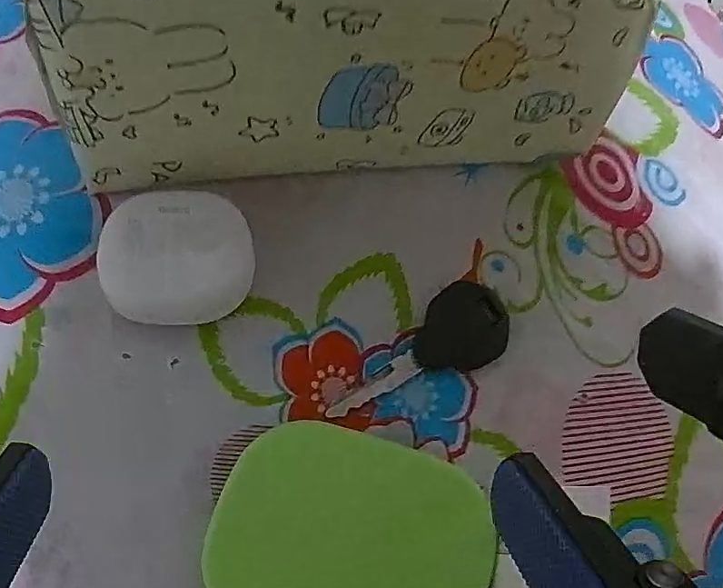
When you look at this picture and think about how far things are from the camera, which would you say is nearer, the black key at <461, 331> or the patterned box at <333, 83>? The patterned box is nearer the lens.
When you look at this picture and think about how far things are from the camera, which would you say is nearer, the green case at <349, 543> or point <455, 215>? The green case at <349, 543> is nearer the lens.
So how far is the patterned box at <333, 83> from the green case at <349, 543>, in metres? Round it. It's about 0.14 metres.
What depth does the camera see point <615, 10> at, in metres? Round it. 0.15 metres, roughly.
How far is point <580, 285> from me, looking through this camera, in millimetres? That's 218 millimetres.
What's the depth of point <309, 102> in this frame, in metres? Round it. The camera is 0.16 metres from point <309, 102>.
